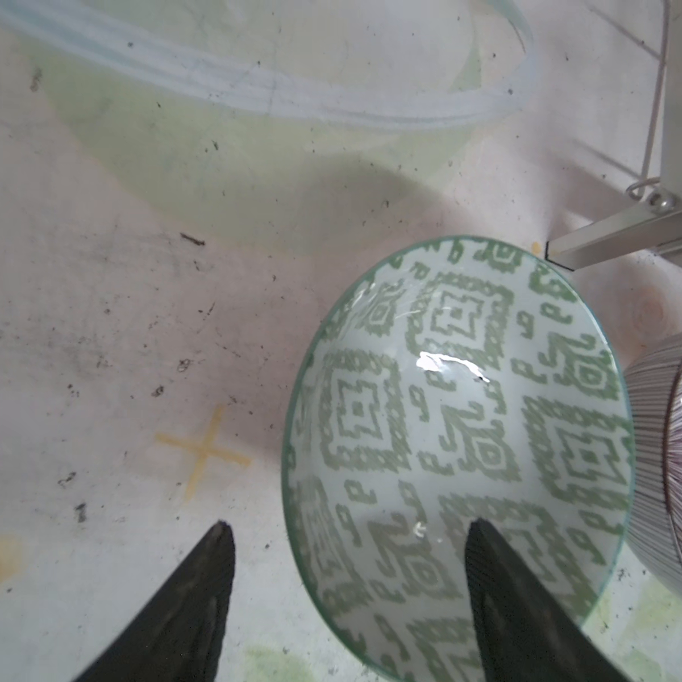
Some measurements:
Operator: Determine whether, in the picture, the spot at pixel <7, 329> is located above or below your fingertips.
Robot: In the picture, the spot at pixel <7, 329> is above the fingertips.
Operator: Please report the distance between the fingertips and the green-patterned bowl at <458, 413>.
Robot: Right now, the green-patterned bowl at <458, 413> is 85 mm from the gripper tips.
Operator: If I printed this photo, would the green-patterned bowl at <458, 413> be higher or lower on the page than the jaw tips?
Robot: The green-patterned bowl at <458, 413> is higher in the photo.
